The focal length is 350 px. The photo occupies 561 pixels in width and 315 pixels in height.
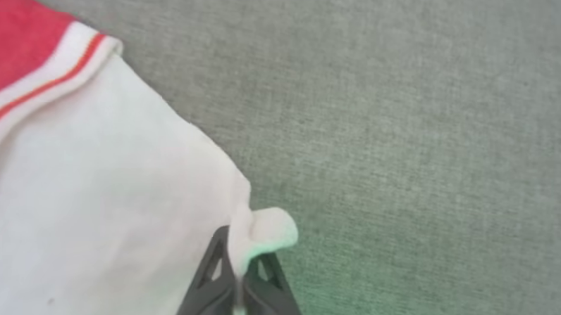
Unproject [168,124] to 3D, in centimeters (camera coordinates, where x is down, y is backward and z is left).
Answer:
(-1.1, -11.0, 3.6)

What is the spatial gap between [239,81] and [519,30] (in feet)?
0.411

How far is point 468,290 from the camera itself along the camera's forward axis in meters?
0.127

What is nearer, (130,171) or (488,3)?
(130,171)

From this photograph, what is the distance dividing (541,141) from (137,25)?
0.163 meters

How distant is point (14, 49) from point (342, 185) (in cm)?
11.8

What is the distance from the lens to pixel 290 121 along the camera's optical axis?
0.127 meters

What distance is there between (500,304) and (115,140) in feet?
0.466

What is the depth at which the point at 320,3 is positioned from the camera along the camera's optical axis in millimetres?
145

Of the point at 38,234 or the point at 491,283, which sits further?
the point at 491,283

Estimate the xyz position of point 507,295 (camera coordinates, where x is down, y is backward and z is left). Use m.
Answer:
(0.049, -0.130, -0.079)

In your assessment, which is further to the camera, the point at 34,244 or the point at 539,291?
the point at 539,291

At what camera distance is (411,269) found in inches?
4.87

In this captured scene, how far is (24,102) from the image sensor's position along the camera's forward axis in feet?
0.323

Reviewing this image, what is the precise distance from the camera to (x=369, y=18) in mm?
148

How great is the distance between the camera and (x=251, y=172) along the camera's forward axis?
0.391ft

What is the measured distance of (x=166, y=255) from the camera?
10.0cm

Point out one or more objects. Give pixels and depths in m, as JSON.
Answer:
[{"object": "white sleeve", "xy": [65, 218], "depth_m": 0.095}]
